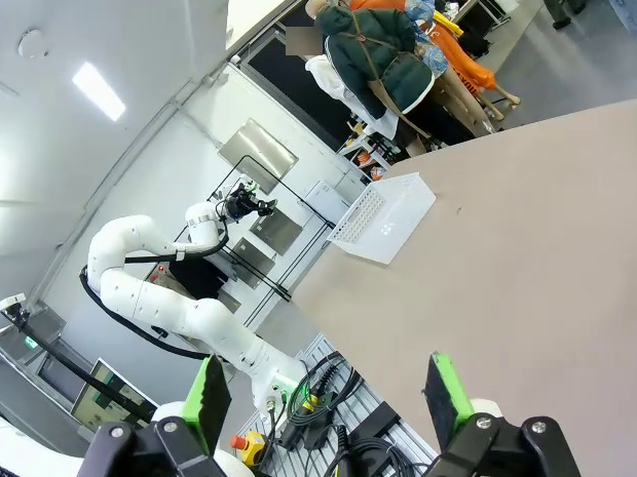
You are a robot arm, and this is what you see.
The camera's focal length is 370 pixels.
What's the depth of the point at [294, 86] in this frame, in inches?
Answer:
173.4in
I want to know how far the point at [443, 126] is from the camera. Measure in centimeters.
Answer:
208.7cm
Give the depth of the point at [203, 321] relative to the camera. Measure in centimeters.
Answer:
87.8cm
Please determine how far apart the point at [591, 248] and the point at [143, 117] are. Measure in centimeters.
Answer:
397.8cm
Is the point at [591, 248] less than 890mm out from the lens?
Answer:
Yes
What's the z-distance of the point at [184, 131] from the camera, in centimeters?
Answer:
412.2cm
